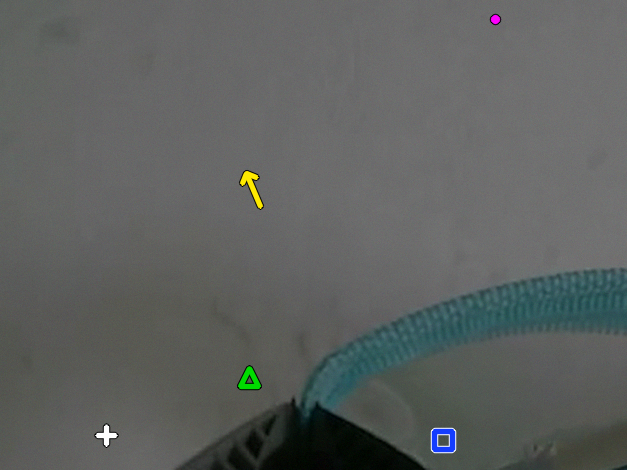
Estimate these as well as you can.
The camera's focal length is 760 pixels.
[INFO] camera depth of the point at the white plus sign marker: 31.4 centimeters.
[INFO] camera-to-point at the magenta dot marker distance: 35.5 centimeters.
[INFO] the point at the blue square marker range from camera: 31.7 centimeters.
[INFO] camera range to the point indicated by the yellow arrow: 34.4 centimeters.
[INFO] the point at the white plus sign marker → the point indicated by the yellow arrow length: 12.7 centimeters.
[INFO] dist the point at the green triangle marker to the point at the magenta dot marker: 19.8 centimeters.
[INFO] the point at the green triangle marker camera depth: 31.8 centimeters.
